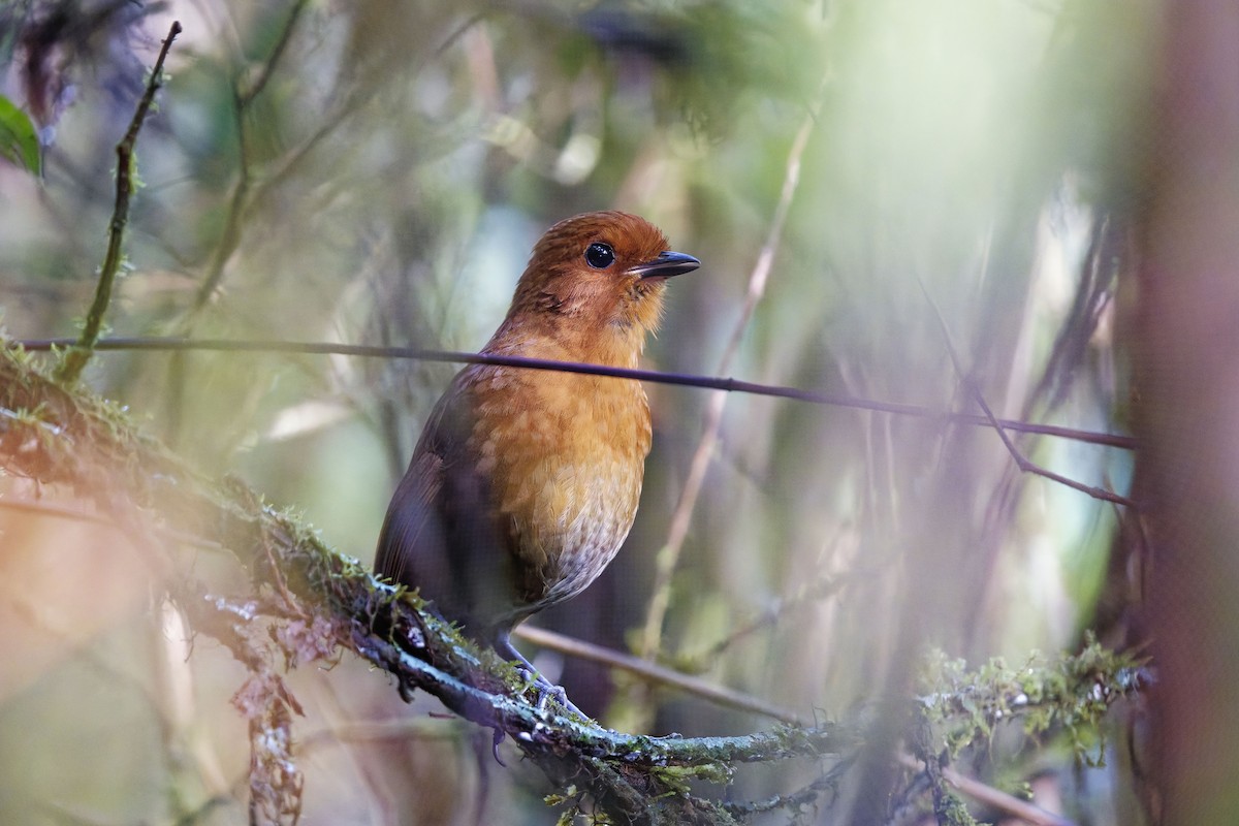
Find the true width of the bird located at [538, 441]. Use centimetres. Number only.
7.4

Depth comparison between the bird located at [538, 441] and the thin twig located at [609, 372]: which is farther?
bird

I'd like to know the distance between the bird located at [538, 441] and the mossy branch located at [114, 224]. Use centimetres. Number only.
16.4

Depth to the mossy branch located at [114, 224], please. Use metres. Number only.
0.408

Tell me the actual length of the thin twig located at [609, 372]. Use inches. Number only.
12.6

